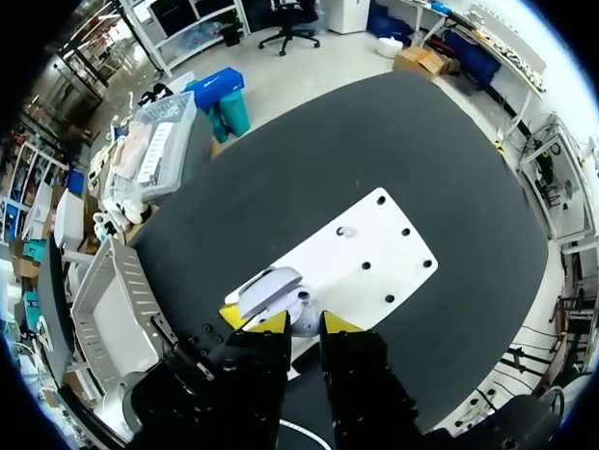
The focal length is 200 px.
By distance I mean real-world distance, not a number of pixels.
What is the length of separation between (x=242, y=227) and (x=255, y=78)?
1.800 meters

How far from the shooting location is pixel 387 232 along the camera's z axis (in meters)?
0.280

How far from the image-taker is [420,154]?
316 mm

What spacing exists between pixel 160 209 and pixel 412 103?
58.4 centimetres

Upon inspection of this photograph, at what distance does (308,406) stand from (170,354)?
24.8 centimetres

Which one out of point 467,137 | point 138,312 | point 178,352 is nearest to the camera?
point 178,352

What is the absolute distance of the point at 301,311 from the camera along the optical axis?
113mm

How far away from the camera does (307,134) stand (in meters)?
0.344

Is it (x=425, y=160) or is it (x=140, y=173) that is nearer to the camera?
(x=425, y=160)

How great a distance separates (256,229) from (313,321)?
221 mm

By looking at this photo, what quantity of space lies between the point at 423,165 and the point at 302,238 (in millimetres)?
256

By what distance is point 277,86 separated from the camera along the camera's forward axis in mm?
1409

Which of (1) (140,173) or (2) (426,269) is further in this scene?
(1) (140,173)

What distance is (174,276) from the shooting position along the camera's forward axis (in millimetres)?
305

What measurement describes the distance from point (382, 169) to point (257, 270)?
260 mm

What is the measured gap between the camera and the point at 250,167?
0.338 metres

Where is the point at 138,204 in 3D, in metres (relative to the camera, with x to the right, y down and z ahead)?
(-0.584, -0.084, 0.566)

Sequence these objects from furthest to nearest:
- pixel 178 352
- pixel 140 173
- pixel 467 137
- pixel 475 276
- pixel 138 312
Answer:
pixel 140 173 → pixel 467 137 → pixel 475 276 → pixel 138 312 → pixel 178 352

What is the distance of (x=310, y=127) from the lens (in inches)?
13.67

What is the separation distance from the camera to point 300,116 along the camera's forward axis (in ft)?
1.170

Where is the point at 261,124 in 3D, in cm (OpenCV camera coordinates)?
(-26.9, -71.7, 130.4)

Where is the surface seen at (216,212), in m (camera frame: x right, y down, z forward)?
(-0.140, -0.021, 0.324)

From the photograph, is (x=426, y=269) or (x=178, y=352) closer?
(x=178, y=352)
